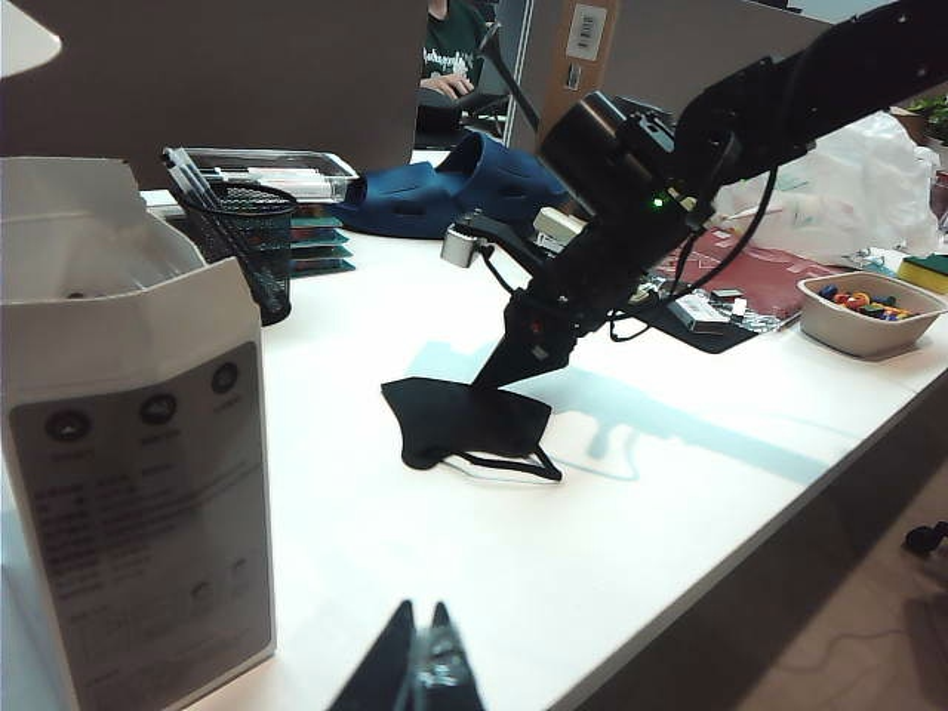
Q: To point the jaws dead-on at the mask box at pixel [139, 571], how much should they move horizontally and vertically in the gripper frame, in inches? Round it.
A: 4 inches left, 4 inches down.
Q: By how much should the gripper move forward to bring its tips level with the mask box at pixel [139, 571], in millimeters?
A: About 98 millimeters.
